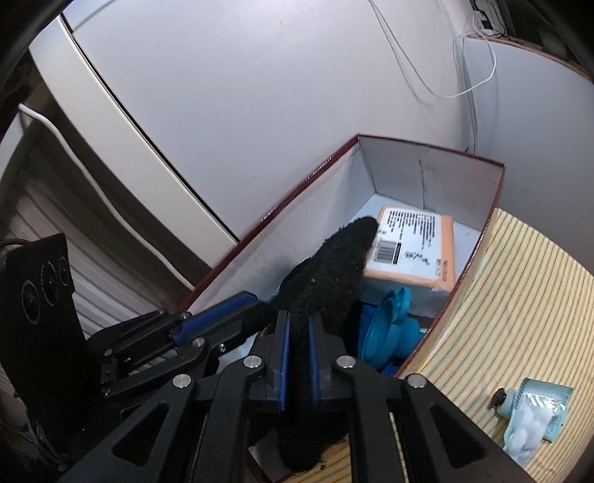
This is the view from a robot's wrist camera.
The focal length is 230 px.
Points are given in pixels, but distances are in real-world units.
the spot at [314, 216]–the spot at [451, 230] distance: 15 cm.
real distance the spot at [188, 203] to the spot at [193, 222]: 2 cm.
the spot at [205, 144] or the spot at [314, 216] nearer camera: The spot at [205, 144].
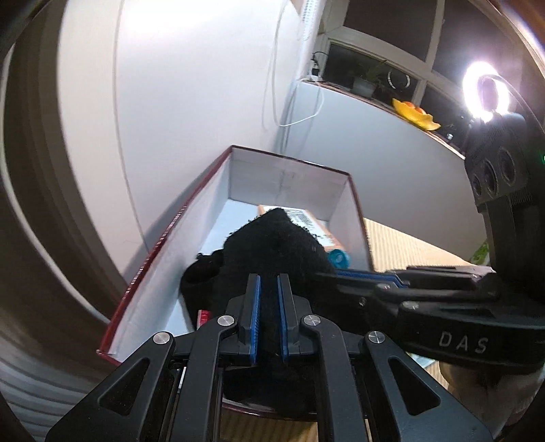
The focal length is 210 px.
the spot at [214, 175]–the spot at [433, 200] distance: 79 cm.
real distance the spot at [120, 184] to the spot at [216, 60]: 15 cm.
the spot at [214, 175] or the spot at [433, 200] nearer camera: The spot at [214, 175].
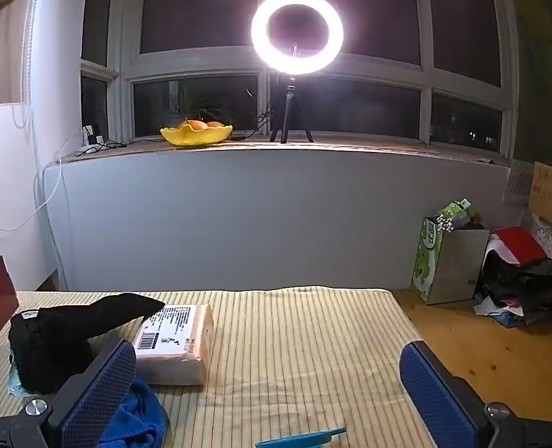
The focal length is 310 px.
the spot at [99, 270]–the spot at [113, 45] distance: 109 cm.
real distance the spot at [370, 352] to the spot at [276, 165]: 53 cm.
the spot at [156, 338] or the spot at [113, 45] nearer camera: The spot at [156, 338].
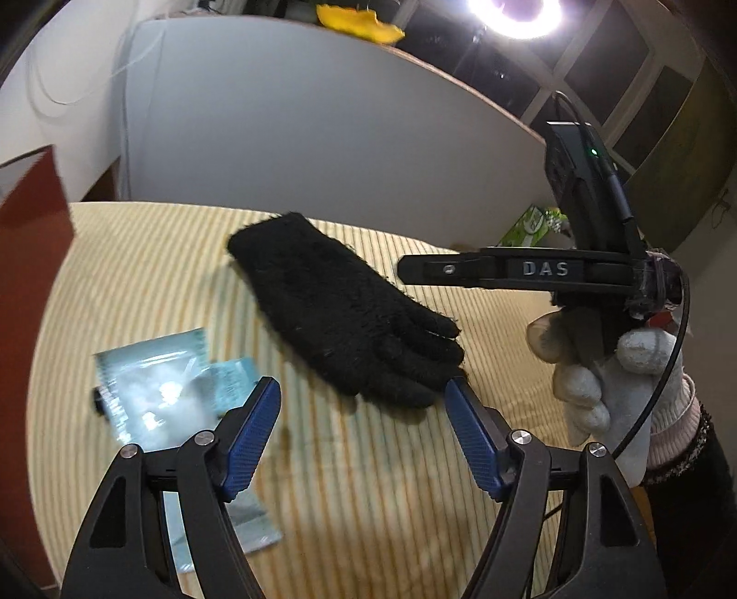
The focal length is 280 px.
the spot at [483, 343]–the spot at [248, 426] distance: 24 cm.
real distance the spot at [244, 471] to the spot at [259, 190]: 62 cm.
the spot at [238, 334] or the spot at [244, 471] nearer camera: The spot at [244, 471].
